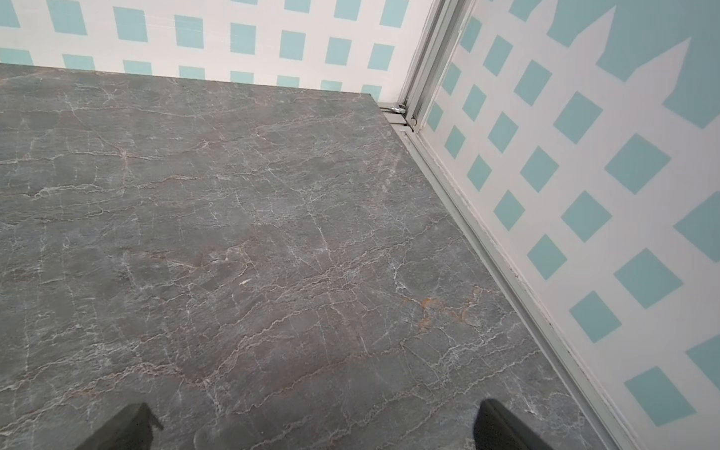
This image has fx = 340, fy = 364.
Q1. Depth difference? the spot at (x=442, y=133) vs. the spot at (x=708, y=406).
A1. Approximately 9.6 in.

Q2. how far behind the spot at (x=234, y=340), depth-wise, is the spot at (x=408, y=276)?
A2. by 3.0 in

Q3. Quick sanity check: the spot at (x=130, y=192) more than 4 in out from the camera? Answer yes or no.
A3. yes

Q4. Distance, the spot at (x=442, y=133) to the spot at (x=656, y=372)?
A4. That's roughly 12.7 in.

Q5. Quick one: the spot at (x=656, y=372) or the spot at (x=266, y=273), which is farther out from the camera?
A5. The spot at (x=656, y=372), by depth.

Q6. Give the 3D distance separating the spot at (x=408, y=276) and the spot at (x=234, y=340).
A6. Looks like 5.4 in.

